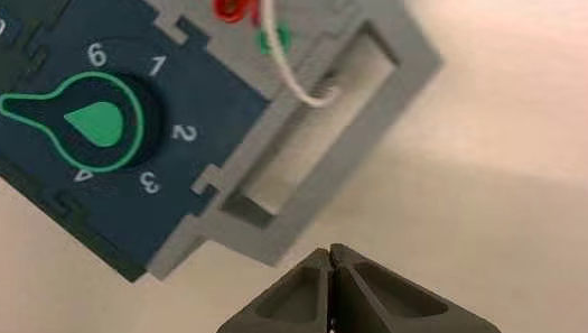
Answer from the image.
camera-nearest of the green knob at (94, 123) and the point at (83, 249) - the green knob at (94, 123)
the point at (572, 219) farther than the point at (308, 210) by - 7.0 cm
the point at (445, 90) distance to camera - 28.2 cm
distance from camera to the point at (370, 77) - 28.8 cm
